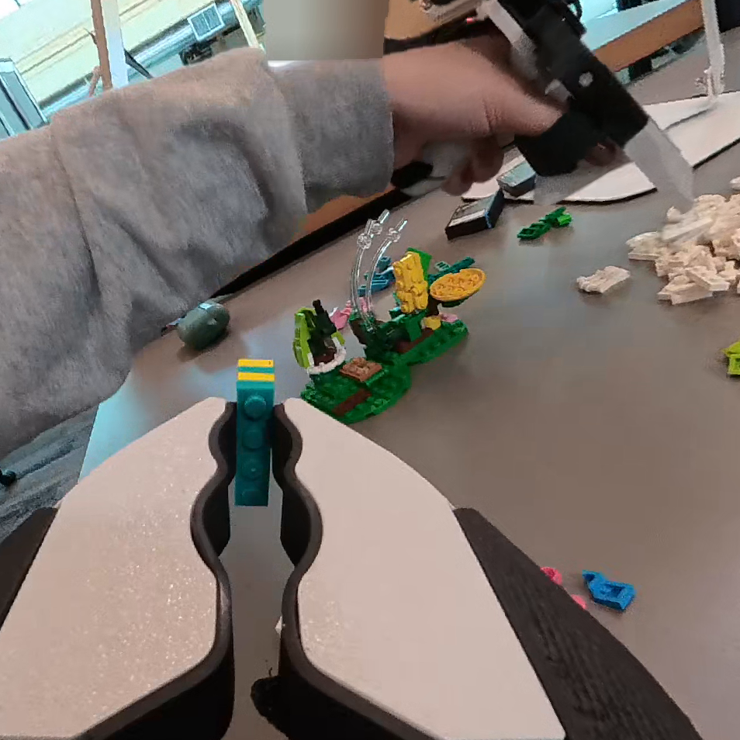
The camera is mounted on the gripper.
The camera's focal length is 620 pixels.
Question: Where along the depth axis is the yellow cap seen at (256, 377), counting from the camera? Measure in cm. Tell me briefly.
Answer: The estimated depth of the yellow cap seen at (256, 377) from the camera is 13.3 centimetres.

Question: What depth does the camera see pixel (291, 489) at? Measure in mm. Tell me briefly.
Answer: Pixel (291, 489) is at a depth of 98 millimetres.

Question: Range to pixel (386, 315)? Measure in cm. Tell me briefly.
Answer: The distance between the lens and pixel (386, 315) is 47.8 centimetres.

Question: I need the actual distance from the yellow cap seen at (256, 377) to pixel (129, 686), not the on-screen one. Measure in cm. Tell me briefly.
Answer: Straight-line distance, the yellow cap seen at (256, 377) to pixel (129, 686): 7.8 centimetres.

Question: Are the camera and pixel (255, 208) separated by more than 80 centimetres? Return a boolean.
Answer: false

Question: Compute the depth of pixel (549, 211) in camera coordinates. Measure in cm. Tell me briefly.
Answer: Measured from the camera, pixel (549, 211) is 52.7 centimetres away.

